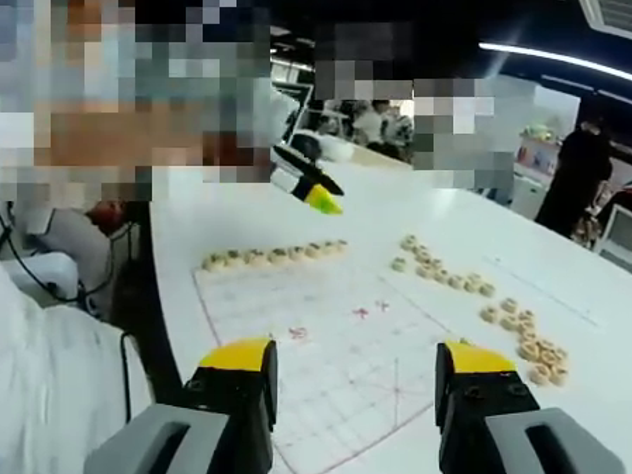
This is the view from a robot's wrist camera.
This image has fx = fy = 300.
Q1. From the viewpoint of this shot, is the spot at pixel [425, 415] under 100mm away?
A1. no

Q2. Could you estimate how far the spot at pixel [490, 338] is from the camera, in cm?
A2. 32.2cm

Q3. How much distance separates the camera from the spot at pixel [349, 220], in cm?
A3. 61.0cm

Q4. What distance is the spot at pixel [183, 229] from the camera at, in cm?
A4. 43.9cm

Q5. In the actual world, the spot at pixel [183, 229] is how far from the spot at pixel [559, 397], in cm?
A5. 56.6cm

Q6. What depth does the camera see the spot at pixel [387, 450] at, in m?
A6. 0.186m

